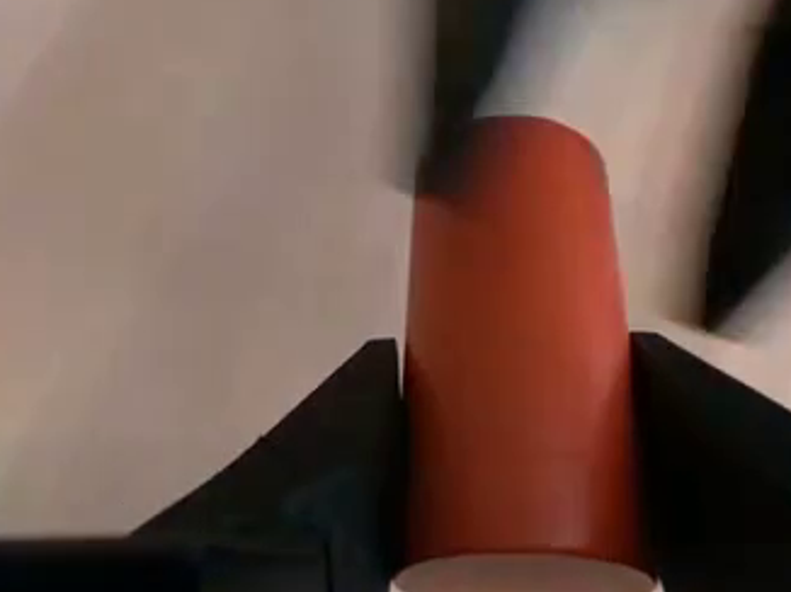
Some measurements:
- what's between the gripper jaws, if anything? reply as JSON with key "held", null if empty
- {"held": "red-orange cup"}
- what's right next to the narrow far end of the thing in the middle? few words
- a blurry dark object
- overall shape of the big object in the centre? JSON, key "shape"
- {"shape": "tapered cylinder"}
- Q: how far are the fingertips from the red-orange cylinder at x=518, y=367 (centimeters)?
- I estimate 2.1 cm.
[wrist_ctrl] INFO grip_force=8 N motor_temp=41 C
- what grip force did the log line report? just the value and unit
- 8 N
